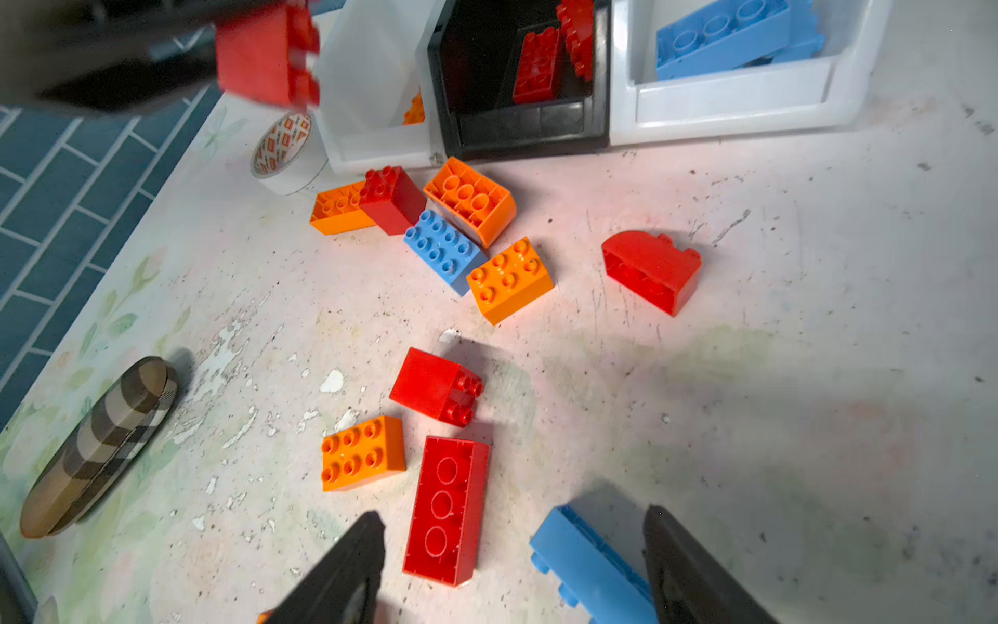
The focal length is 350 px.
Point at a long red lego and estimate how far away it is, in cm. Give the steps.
Location: (442, 549)
Opposite edges: (414, 505), (481, 517)
Size in pixels = √((481 − 414)² + (517 − 505)²) = 68 px
Physical size ≈ 3.7 cm
Depth = focal length × physical size ÷ size in pixels = 350 × 3.7 ÷ 68 = 19.0 cm
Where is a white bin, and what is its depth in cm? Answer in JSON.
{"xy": [805, 94], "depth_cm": 18.2}
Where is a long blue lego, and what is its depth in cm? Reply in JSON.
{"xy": [434, 239], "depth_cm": 26.0}
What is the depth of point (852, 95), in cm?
17.5
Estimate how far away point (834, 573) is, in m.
0.143
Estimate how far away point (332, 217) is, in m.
0.308
